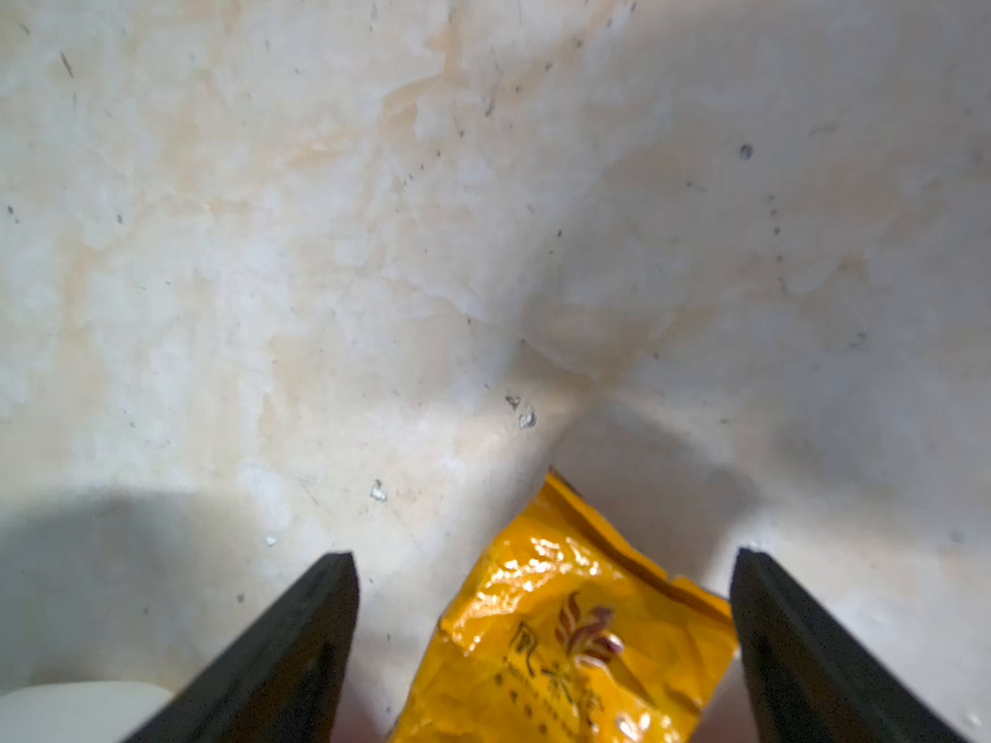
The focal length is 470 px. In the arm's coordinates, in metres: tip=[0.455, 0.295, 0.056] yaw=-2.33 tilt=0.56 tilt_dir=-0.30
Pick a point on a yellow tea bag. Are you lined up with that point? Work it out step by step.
Yellow tea bag: at (573, 637)
Where the gripper would land: (538, 550)
Offset right in the picture: about 0.009 m
Offset up in the picture: about -0.014 m
Picture right, in the arm's axes = (cos(yaw), sin(yaw)) = (cos(-2.33), sin(-2.33)) = (-0.688, -0.725)
Picture up, in the arm's axes = (-sin(yaw), cos(yaw)) = (0.725, -0.688)
Move = offset right * picture right + offset up * picture up = 0.009 * (-0.688, -0.725) + (-0.014) * (0.725, -0.688) = (-0.016, 0.003) m
New position = tip + move = (0.455, 0.295) + (-0.016, 0.003) = (0.439, 0.298) m
Length of the move = sqrt((-0.016)^2 + 0.003^2) = 0.016 m
Lined up (within 0.02 m)? 0.016 < 0.02, so yes
